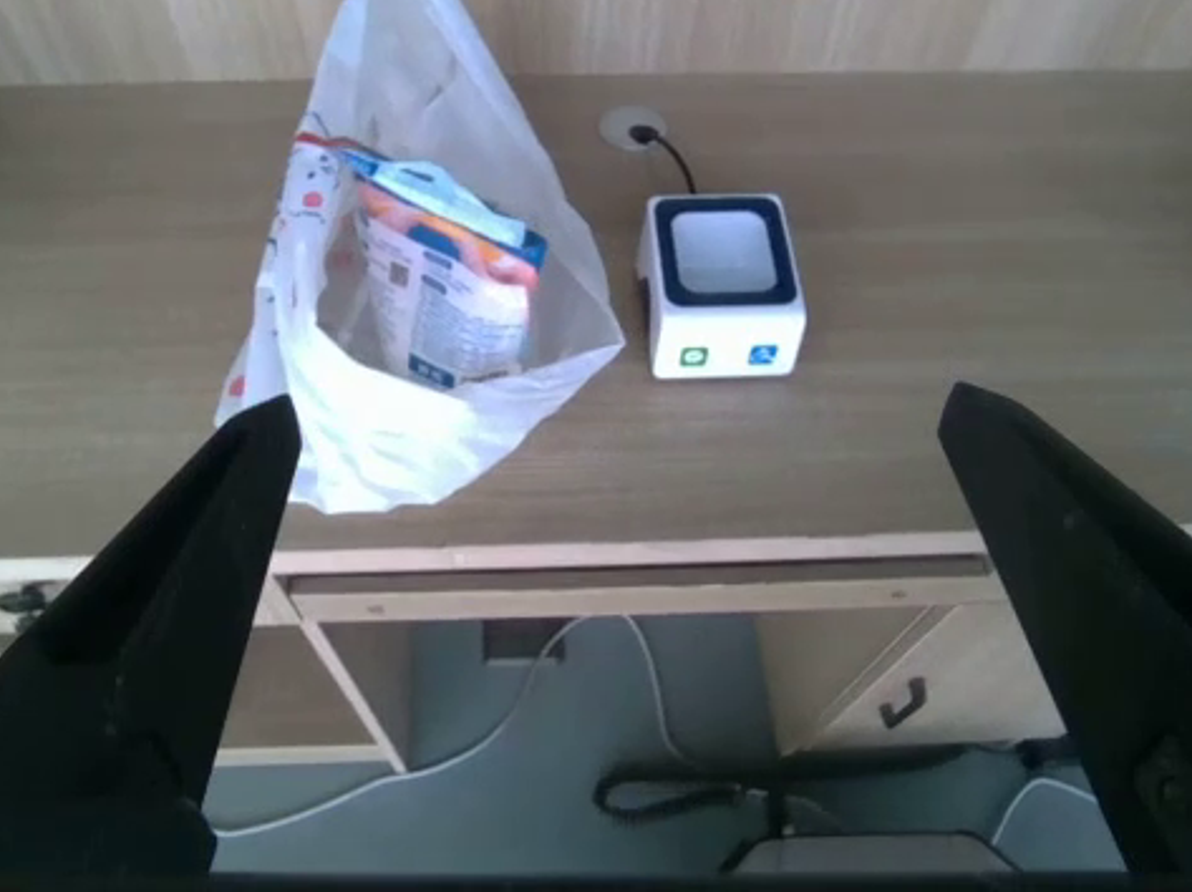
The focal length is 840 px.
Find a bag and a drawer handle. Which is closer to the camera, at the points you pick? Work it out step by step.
Bag: at (414, 97), depth ≈ 60.3 cm
Drawer handle: at (895, 716), depth ≈ 86.0 cm
Comparison: 60.3 < 86.0
Answer: bag
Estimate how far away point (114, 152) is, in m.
0.694
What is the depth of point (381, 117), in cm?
58.2
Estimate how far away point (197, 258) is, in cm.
62.4
